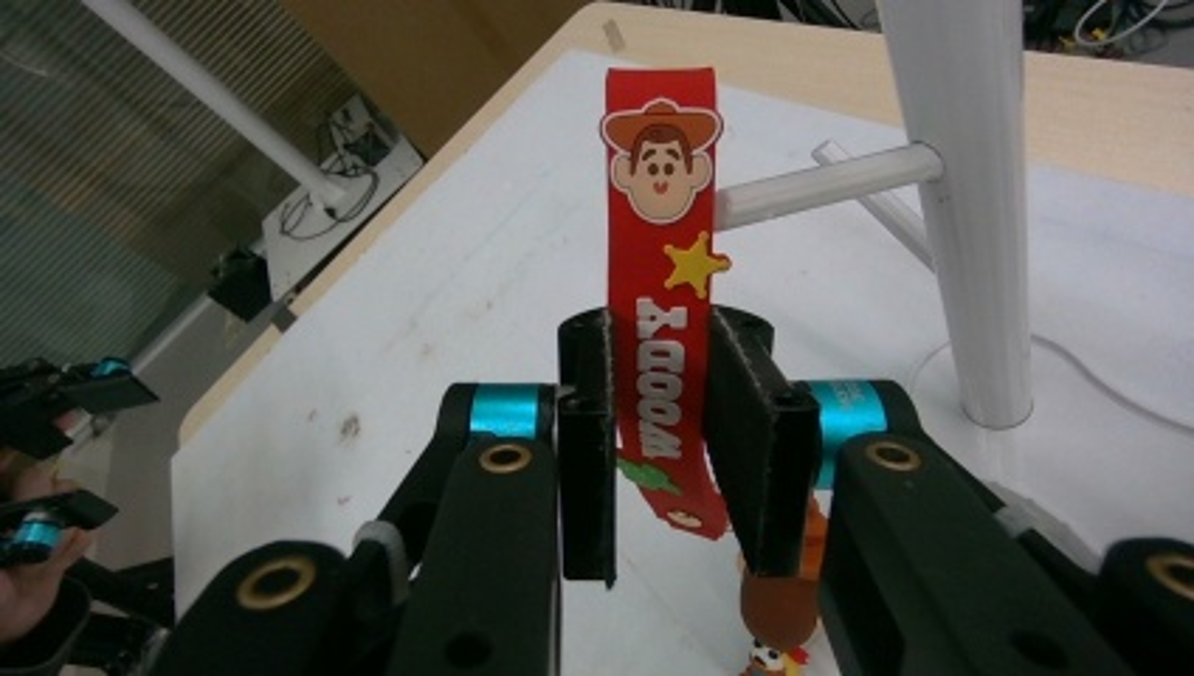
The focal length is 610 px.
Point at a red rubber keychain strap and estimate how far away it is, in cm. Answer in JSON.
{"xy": [651, 345], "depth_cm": 10.2}
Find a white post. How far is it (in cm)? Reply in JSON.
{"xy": [956, 38], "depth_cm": 9.9}
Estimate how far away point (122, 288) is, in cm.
235.0
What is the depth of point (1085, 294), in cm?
21.9
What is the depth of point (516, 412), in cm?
8.2
